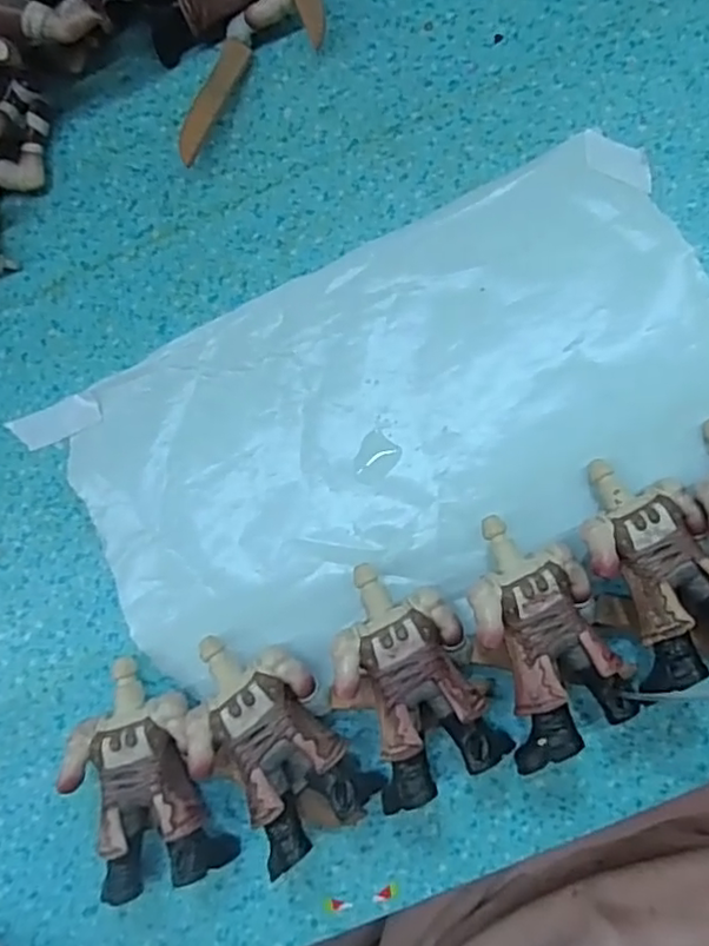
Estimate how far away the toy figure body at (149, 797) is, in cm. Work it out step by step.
Opposite edges: (114, 662), (195, 883)
True span ≈ 6.6 cm
Span in the image = √((195 − 114)² + (883 − 662)²) = 235 px
Focal length ≈ 700 px
Distance from the camera = focal length × true span / span in the image = 700 × 6.6 / 235 = 19.7 cm
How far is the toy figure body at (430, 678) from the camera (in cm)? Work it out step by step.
Opposite edges: (371, 567), (472, 774)
True span ≈ 6.3 cm
Span in the image = √((472 − 371)² + (774 − 567)²) = 230 px
Distance from the camera = focal length × true span / span in the image = 700 × 6.3 / 230 = 19.2 cm
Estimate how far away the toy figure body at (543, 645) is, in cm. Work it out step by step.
Opposite edges: (493, 515), (568, 760)
True span ≈ 6.8 cm
Span in the image = √((568 − 493)² + (760 − 515)²) = 256 px
Distance from the camera = focal length × true span / span in the image = 700 × 6.8 / 256 = 18.6 cm
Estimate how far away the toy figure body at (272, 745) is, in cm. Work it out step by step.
Opposite edges: (203, 638), (340, 825)
True span ≈ 6.4 cm
Span in the image = √((340 − 203)² + (825 − 638)²) = 232 px
Distance from the camera = focal length × true span / span in the image = 700 × 6.4 / 232 = 19.3 cm
